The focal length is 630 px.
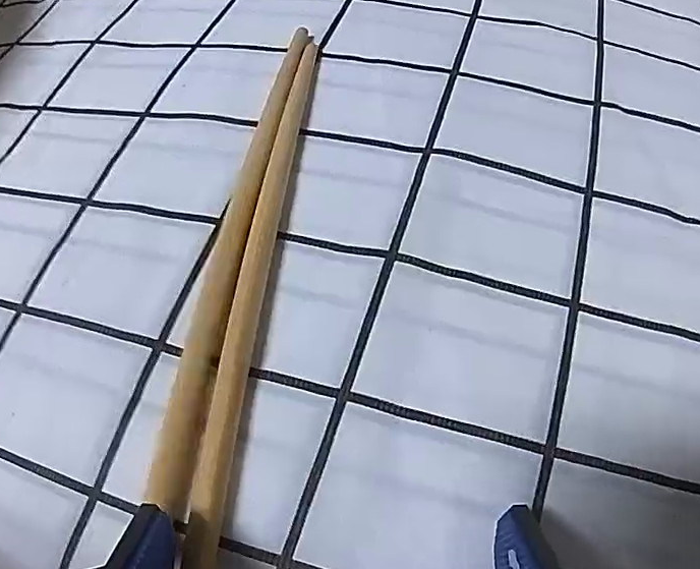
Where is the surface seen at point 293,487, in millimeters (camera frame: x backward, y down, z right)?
(-125, 42, -12)

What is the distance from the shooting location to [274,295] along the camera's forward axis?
5.98 inches

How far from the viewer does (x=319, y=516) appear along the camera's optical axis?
121 millimetres

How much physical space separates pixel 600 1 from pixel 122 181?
19.2cm

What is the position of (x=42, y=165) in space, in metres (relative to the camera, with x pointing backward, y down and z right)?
(-0.189, -0.043, -0.101)

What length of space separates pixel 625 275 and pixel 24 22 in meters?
0.270

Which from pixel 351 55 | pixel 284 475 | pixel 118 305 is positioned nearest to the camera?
pixel 284 475

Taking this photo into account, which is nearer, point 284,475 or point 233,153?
point 284,475

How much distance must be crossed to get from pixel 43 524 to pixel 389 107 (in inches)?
5.90

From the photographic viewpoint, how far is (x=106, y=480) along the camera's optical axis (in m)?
0.128

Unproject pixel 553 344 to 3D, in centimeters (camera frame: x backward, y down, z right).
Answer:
(-14.1, 1.3, 4.8)

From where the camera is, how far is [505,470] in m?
0.125

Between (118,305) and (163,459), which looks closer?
(163,459)

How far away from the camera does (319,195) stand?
0.553 feet

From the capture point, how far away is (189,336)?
0.472ft

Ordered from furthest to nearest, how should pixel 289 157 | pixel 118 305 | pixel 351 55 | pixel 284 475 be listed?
pixel 351 55
pixel 289 157
pixel 118 305
pixel 284 475

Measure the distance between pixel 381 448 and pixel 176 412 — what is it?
0.150 ft

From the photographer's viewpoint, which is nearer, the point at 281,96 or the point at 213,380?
the point at 213,380

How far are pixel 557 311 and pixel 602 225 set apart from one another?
3.2 centimetres

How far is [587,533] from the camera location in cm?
11.5

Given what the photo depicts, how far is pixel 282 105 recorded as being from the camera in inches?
7.42

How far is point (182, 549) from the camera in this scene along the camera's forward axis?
117mm

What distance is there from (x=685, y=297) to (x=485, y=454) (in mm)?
69
